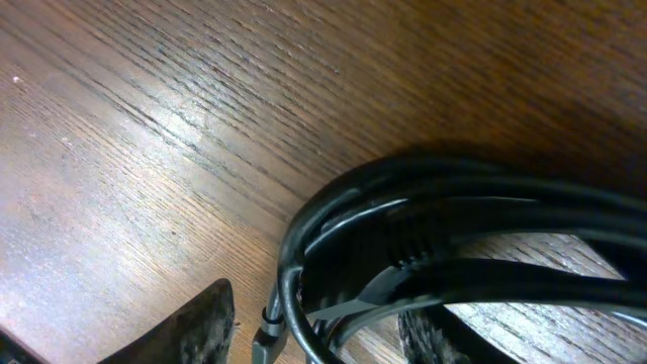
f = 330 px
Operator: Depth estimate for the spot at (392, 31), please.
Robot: 6.7 centimeters.
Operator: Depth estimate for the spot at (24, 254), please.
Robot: 19.6 centimeters.
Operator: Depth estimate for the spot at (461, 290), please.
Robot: 7.3 centimeters.
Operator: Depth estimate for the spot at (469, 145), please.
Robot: 7.1 centimeters.
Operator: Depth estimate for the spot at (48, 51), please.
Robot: 11.0 centimeters.
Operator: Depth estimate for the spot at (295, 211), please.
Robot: 9.9 centimeters.
